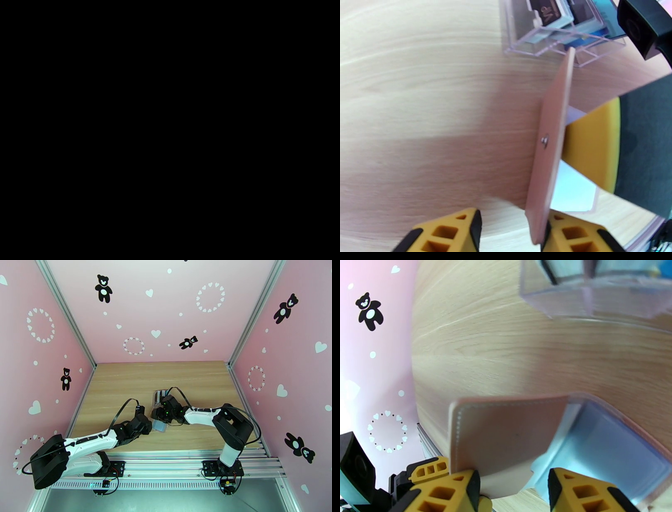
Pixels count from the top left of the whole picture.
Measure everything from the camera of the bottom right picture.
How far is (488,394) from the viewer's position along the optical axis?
0.17 meters

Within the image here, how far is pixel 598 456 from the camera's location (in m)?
0.09

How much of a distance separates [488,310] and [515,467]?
136 millimetres

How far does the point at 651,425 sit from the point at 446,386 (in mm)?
259

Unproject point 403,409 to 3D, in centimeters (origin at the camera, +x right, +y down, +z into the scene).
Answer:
(-37.8, 6.7, 51.9)

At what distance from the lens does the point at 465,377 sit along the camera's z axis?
0.20m

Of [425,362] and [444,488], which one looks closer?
[444,488]

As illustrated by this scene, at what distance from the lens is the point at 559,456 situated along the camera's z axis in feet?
0.38

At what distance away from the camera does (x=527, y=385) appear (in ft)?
0.44

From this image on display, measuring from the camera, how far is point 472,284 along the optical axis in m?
0.17

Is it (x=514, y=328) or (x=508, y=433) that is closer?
(x=508, y=433)

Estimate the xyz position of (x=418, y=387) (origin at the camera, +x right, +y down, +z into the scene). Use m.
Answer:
(-0.251, -0.007, 0.421)

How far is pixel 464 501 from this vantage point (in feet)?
0.20

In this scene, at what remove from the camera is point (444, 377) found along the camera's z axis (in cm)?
26.1

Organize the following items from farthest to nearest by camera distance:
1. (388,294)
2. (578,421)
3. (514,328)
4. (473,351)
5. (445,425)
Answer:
(388,294) > (445,425) > (473,351) > (514,328) > (578,421)

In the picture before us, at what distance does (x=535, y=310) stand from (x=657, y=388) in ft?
0.32

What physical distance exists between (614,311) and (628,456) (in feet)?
0.27
